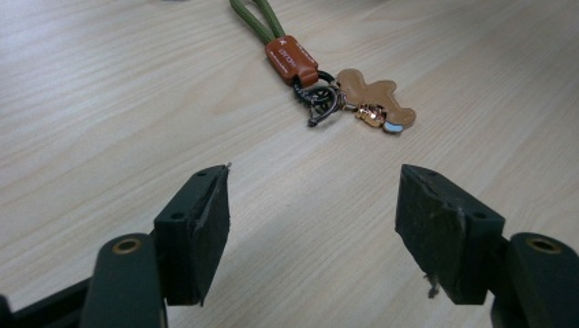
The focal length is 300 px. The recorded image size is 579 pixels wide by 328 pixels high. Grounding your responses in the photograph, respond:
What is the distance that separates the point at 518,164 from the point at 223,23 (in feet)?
0.731

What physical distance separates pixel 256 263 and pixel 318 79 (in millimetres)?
126

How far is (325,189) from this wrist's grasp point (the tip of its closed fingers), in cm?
4.5

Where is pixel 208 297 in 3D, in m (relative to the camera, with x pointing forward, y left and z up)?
(0.122, 0.034, -0.055)

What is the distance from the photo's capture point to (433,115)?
20.2cm

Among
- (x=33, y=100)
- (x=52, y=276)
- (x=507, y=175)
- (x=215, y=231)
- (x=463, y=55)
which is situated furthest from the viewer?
(x=463, y=55)

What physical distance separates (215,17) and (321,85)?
9.7cm

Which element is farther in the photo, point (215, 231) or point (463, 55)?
point (463, 55)

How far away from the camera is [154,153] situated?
152mm

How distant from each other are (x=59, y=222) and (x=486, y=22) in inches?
14.35

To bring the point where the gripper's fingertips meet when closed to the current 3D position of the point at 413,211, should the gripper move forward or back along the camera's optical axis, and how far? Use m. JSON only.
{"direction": "back", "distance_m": 0.022}

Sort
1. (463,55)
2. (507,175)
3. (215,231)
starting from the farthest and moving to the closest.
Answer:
(463,55), (507,175), (215,231)

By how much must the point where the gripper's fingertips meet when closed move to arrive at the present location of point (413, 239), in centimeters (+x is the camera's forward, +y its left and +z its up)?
(-2.2, -2.9, -1.6)

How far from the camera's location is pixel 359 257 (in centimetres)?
14.1

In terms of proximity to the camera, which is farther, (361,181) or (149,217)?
(361,181)

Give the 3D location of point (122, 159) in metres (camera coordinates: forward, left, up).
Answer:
(0.147, 0.084, 0.002)

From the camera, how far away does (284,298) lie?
0.415 feet

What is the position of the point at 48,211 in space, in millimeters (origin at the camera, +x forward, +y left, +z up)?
(129, 106, -21)

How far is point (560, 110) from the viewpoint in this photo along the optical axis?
0.749ft

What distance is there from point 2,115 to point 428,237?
0.659ft

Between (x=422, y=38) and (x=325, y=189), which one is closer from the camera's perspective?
(x=325, y=189)

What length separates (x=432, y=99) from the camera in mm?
210

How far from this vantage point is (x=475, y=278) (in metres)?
0.070

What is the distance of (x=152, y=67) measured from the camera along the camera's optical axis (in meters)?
0.182

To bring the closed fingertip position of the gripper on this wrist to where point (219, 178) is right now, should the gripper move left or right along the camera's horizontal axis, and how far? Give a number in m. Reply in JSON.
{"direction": "left", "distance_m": 0.031}

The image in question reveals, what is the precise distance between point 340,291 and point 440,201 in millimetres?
74

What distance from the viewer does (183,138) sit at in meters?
0.159
